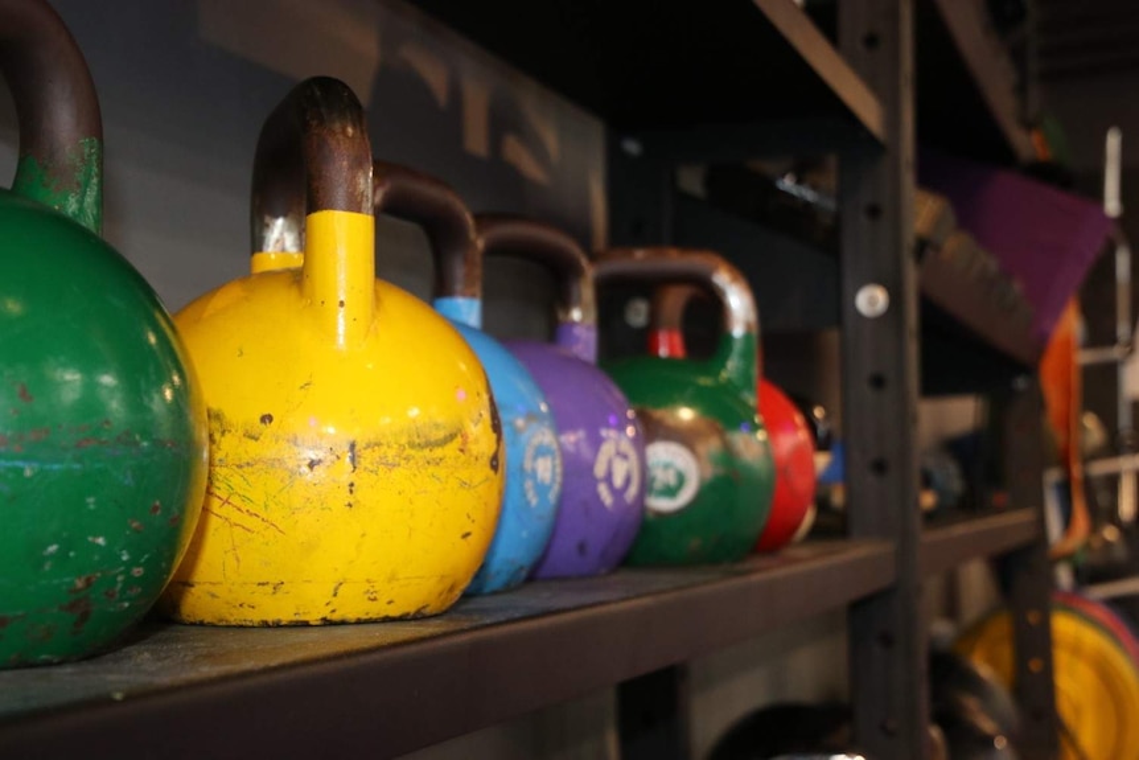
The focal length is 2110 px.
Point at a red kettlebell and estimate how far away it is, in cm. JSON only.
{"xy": [773, 417], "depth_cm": 180.6}
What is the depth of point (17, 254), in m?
1.057
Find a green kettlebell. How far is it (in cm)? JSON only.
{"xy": [698, 419], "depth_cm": 165.3}
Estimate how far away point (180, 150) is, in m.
1.517
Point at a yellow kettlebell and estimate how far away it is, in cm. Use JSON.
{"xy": [332, 411], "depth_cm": 121.2}
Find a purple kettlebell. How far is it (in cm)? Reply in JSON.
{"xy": [579, 410], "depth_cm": 151.0}
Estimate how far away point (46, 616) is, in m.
1.060
